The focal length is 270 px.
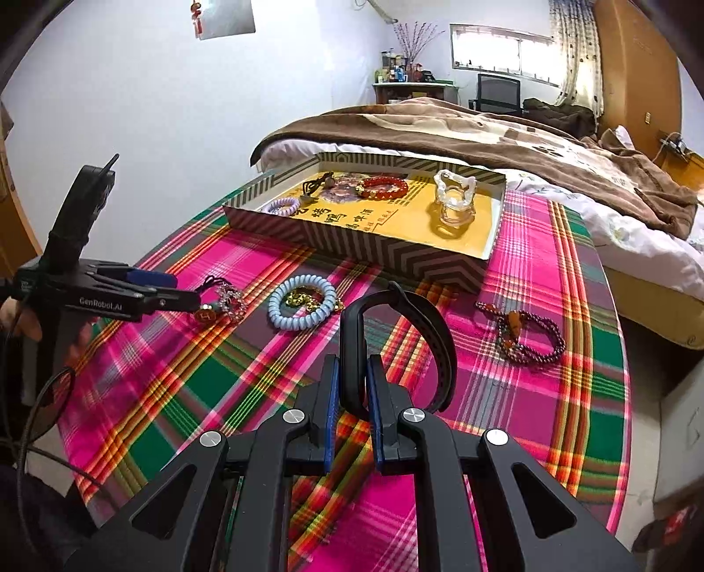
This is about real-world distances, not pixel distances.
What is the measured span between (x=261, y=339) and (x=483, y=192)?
13.58 inches

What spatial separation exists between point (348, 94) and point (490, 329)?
8.045 ft

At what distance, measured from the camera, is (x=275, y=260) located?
0.269 m

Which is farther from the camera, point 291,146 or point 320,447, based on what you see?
point 291,146

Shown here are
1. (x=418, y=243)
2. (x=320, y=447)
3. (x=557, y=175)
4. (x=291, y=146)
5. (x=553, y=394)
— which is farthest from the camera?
(x=291, y=146)

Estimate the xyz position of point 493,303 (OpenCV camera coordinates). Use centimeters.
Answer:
(11.5, 0.7, 19.4)

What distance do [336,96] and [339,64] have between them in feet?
1.069

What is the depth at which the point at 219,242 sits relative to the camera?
1.040ft

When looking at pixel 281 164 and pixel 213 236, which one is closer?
pixel 213 236

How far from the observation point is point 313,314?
0.648ft

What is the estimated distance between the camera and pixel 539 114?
4.750ft

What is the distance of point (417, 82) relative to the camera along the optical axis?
2036 millimetres

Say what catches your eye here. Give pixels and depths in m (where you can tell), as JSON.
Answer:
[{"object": "bed", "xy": [550, 145], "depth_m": 0.821}, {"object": "plaid cloth", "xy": [550, 396], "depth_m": 0.131}, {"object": "red bead bracelet", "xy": [382, 188]}, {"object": "clear glass holder", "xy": [453, 203]}, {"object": "lavender coil bracelet", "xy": [282, 205]}, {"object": "shallow striped box", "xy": [396, 252], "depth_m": 0.220}]

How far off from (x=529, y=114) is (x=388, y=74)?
4.618 ft

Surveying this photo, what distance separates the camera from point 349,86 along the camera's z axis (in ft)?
6.039

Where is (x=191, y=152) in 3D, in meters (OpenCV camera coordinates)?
(-0.838, -0.757, 1.109)

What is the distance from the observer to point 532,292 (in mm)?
197

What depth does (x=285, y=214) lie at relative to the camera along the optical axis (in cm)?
32.6
